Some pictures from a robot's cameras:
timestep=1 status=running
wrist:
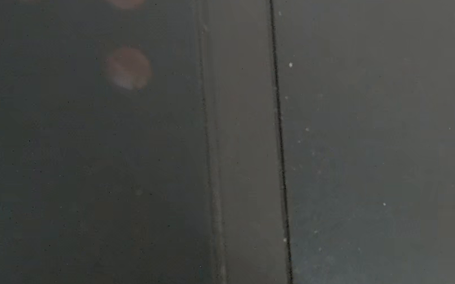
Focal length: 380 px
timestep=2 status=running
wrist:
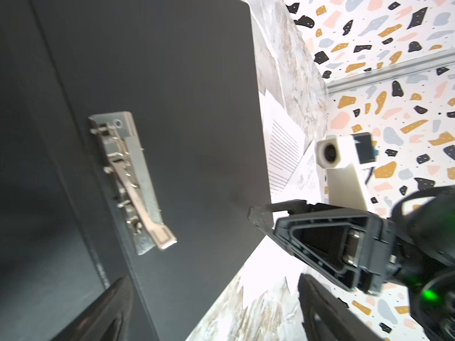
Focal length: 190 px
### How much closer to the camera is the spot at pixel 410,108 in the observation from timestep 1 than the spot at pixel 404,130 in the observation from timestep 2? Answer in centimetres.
51.0

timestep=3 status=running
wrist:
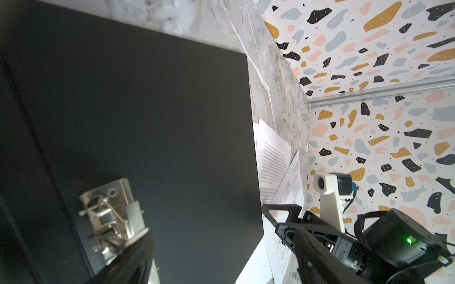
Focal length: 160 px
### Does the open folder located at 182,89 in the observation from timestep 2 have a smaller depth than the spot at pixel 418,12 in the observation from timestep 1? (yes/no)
no

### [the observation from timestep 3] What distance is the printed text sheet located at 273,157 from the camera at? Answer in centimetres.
35.2

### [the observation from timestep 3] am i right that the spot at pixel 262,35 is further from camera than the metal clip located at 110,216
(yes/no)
yes

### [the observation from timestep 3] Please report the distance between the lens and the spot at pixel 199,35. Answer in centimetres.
17.9

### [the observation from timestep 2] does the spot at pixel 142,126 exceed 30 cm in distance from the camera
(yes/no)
no

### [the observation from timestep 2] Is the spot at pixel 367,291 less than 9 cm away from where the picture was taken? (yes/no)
no

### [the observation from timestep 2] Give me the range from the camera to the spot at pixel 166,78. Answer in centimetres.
16.3

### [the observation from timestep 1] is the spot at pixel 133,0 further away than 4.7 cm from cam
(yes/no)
yes

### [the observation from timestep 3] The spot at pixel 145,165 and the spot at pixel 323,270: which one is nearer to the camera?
spot at pixel 323,270

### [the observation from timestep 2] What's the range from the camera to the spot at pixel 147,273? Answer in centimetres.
14.5

